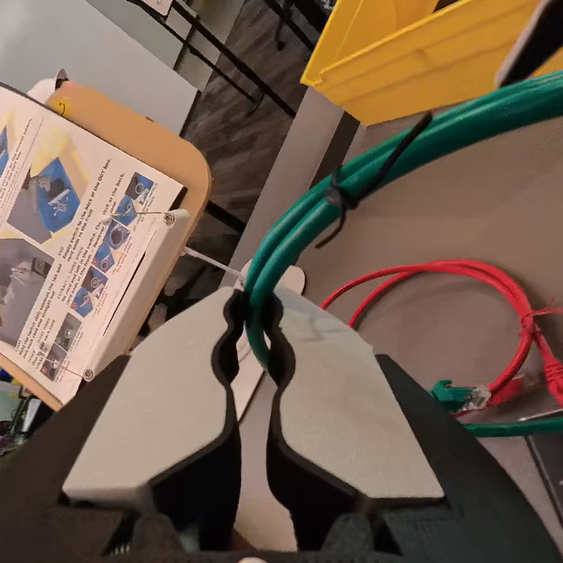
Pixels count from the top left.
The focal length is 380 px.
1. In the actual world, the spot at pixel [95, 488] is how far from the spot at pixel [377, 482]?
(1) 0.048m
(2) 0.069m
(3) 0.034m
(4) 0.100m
1
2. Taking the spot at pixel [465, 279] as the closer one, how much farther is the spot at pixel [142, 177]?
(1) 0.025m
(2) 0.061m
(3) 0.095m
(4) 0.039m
3
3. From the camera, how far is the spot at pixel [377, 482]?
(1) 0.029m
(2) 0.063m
2
